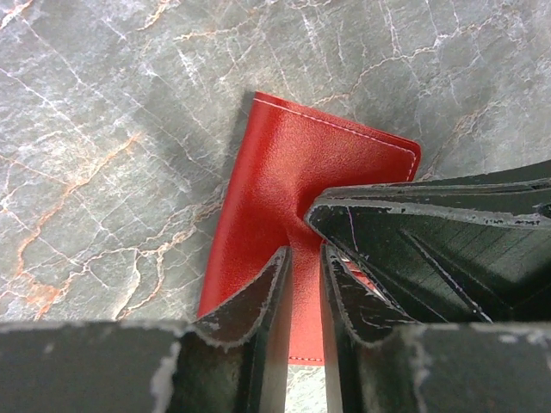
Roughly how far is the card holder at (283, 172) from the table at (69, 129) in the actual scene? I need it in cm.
I'd say 7.6 centimetres.
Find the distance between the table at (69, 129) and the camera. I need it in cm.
I'd say 13.2 centimetres.
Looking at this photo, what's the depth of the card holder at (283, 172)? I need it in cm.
The depth is 14.9 centimetres.
